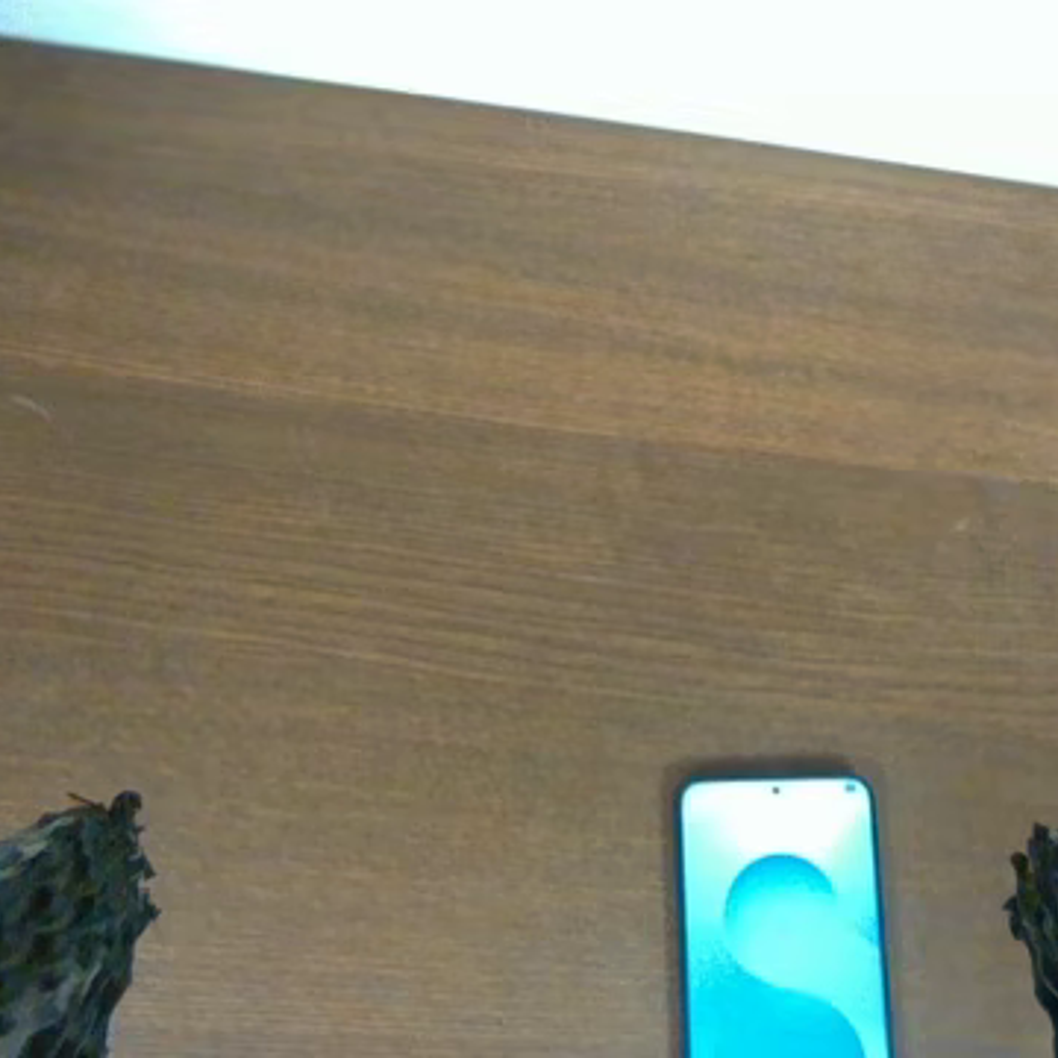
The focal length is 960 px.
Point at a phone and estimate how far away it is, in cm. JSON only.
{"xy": [777, 836], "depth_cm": 35.3}
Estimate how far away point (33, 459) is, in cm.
36.7
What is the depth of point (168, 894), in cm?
33.5
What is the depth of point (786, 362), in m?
0.411
